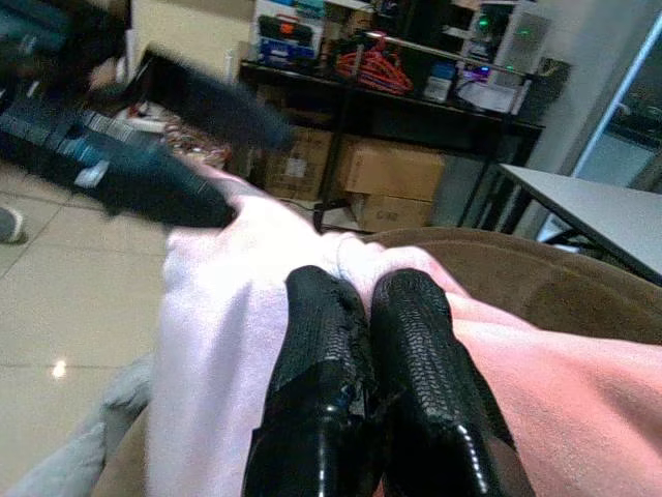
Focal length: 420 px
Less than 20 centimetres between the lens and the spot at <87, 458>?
nope

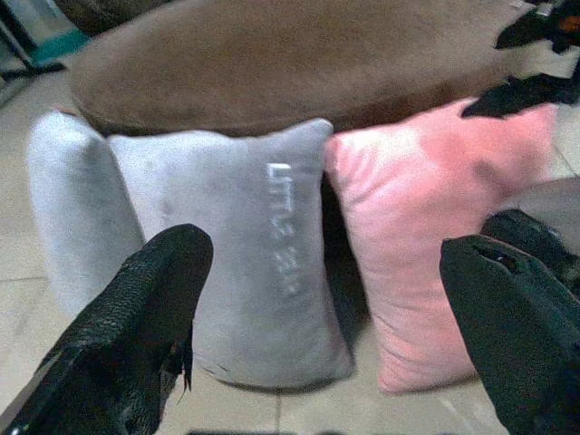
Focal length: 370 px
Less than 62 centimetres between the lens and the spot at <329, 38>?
yep

